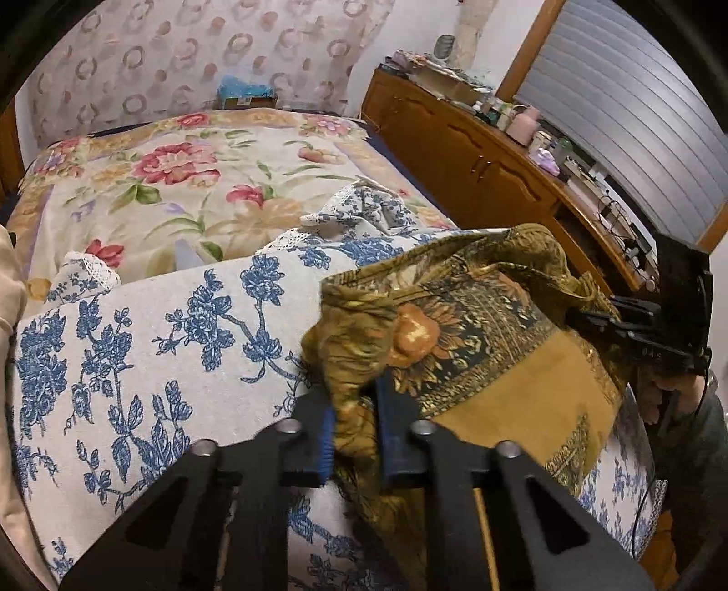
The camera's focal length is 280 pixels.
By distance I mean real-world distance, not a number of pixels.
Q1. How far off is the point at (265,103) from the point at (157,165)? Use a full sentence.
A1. Taking depth into account, the point at (157,165) and the point at (265,103) are 93.6 centimetres apart.

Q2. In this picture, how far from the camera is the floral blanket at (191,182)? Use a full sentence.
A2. Relative to the camera, the floral blanket at (191,182) sits at a depth of 55.7 centimetres.

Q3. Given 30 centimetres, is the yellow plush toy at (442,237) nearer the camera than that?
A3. This photo doesn't show any yellow plush toy.

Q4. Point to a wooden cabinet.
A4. (469,150)

